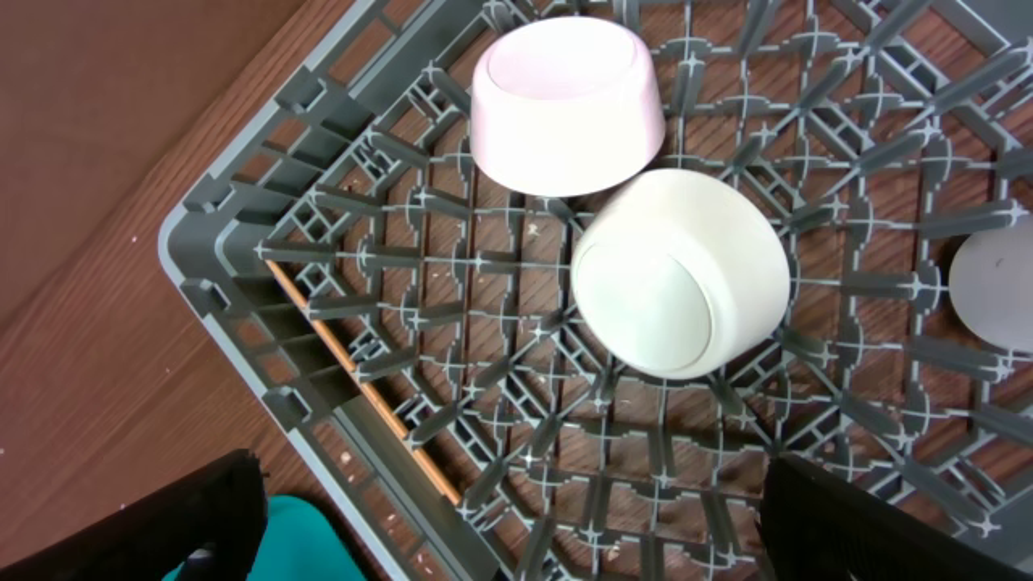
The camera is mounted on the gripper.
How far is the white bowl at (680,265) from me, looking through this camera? 9.8 in.
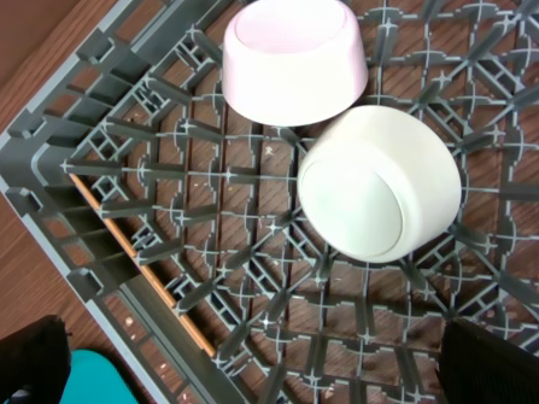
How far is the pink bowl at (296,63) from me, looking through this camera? 10.4 in.
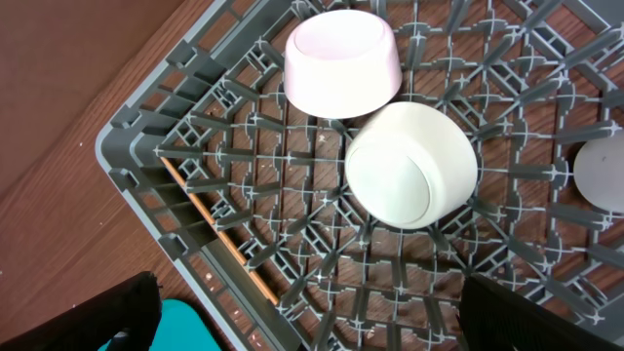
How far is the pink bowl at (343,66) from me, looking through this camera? 10.4 in.
